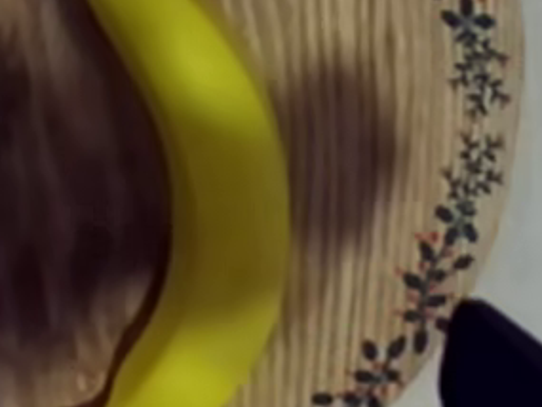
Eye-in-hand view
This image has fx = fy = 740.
Q: Determine whether the point at (x=369, y=219) is positioned farther from the camera than the point at (x=227, y=27).
A: yep
Q: How far from the camera would you say the point at (x=310, y=383) is? I need it in centimetres.
A: 23 centimeters
Q: Please report the distance between the lens and the point at (x=406, y=156). I need it in centimetres.
A: 23 centimeters
Q: Work out how far the point at (x=459, y=185) is from the camera's viewpoint. I need it in centimetres.
A: 23 centimeters
Q: What distance is the point at (x=350, y=80) from the camera at? I need it in centimetres.
A: 22 centimeters
Q: Measure the point at (x=430, y=352) to the point at (x=369, y=219), straight line. I need it in centimetres.
A: 5 centimeters
Q: The point at (x=430, y=352) — depth? I need it in centimetres.
A: 24 centimeters
